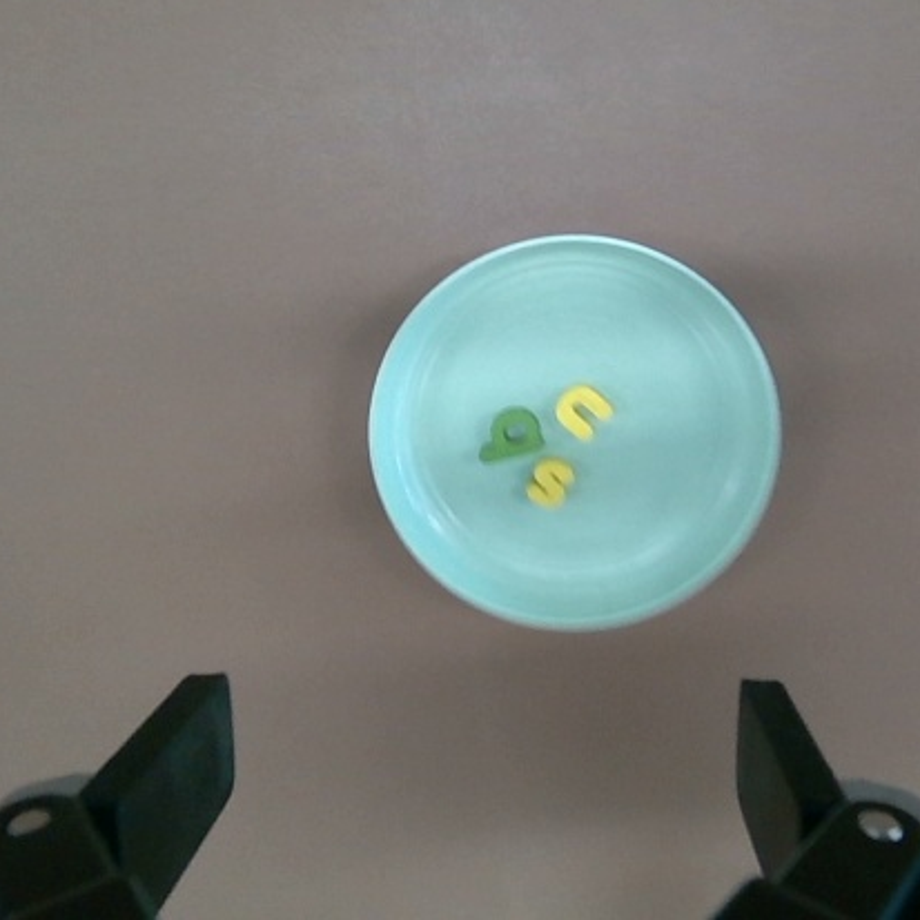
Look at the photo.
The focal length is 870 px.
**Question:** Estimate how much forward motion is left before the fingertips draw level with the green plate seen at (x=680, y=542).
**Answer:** approx. 270 mm

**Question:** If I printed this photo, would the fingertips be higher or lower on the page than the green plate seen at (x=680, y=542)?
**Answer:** lower

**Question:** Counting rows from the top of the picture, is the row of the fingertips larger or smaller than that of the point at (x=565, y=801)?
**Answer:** smaller

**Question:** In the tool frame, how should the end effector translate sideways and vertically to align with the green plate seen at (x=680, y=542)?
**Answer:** right 79 mm, down 50 mm

